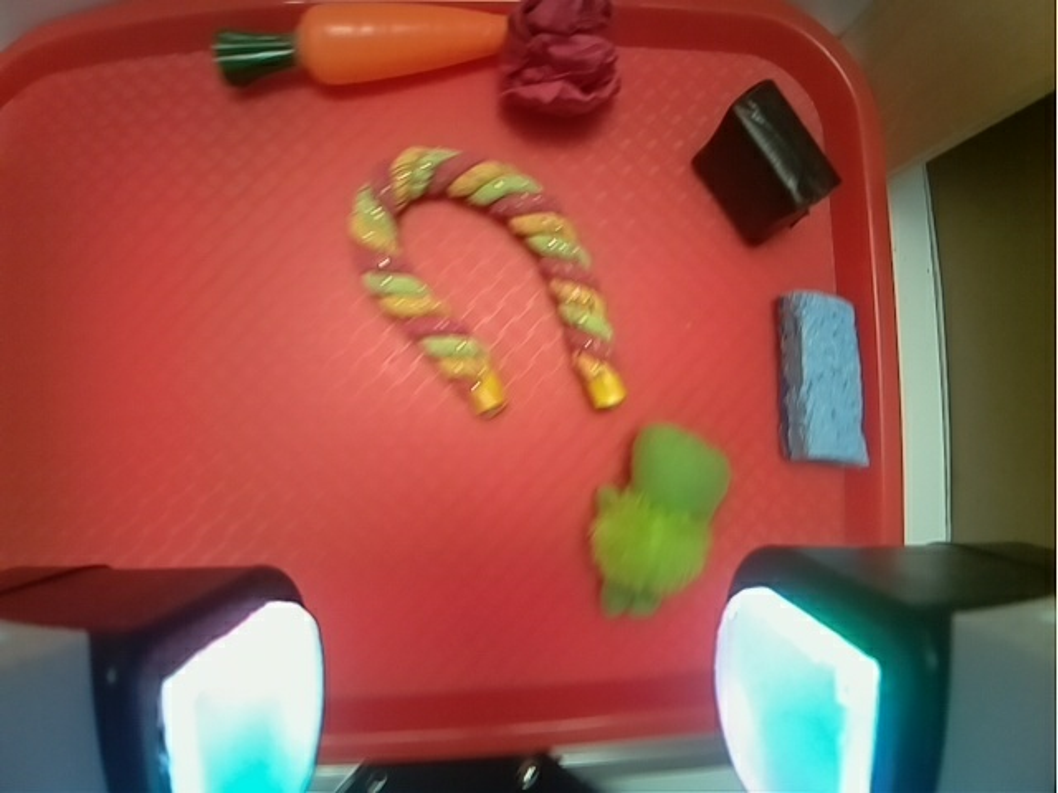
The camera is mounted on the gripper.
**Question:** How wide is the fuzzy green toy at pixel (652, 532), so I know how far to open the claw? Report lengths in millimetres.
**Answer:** 42 mm

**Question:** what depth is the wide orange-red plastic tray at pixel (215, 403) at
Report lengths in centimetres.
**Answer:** 21.4 cm

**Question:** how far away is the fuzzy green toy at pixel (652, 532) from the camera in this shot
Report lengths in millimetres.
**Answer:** 192 mm

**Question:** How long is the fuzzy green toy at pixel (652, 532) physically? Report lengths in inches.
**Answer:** 2.9 in

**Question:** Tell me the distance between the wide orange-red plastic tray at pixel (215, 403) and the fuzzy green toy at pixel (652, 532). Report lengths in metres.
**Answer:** 0.175 m

